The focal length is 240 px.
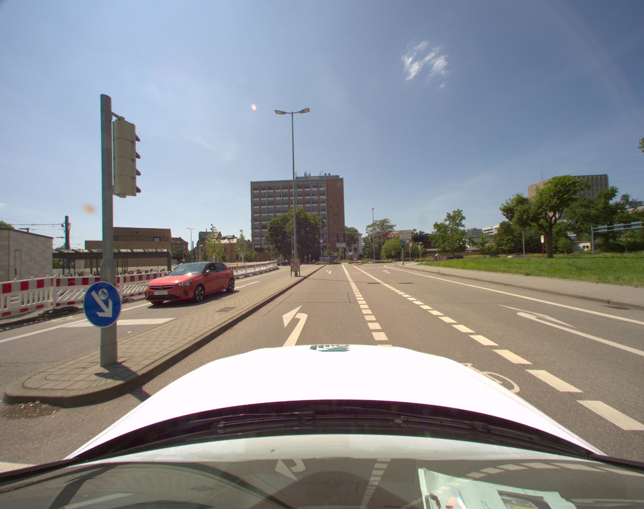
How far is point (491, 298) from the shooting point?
8.54m

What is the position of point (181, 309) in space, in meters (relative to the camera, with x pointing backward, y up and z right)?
(-7.41, -1.71, -4.45)

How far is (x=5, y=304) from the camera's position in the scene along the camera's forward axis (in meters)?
8.88

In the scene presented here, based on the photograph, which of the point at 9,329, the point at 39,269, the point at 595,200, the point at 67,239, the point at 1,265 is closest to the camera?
the point at 9,329

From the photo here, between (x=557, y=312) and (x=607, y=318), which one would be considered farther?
(x=557, y=312)

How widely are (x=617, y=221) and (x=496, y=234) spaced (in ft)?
89.3

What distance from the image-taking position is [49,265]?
1170 cm

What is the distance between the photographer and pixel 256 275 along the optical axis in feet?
79.7

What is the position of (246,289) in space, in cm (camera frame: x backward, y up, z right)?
(-1177, -177, -389)

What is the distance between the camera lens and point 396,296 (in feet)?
30.4

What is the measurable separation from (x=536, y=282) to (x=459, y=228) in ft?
231

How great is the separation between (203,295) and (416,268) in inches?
926

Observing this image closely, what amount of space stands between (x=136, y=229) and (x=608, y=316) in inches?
2084

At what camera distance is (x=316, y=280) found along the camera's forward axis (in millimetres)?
15844

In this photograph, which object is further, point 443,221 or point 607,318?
point 443,221

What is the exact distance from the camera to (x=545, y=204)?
3189 centimetres

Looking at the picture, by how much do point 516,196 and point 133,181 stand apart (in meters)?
43.6

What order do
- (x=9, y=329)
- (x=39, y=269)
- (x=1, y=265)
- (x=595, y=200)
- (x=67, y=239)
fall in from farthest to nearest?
(x=595, y=200) > (x=67, y=239) > (x=39, y=269) > (x=1, y=265) > (x=9, y=329)

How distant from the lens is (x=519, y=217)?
3330 cm

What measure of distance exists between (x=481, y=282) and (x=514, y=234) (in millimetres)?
77028

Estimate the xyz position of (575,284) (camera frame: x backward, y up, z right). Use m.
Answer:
(-10.73, -1.38, 11.07)

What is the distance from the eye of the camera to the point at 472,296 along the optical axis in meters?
9.02

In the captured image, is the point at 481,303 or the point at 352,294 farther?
the point at 352,294
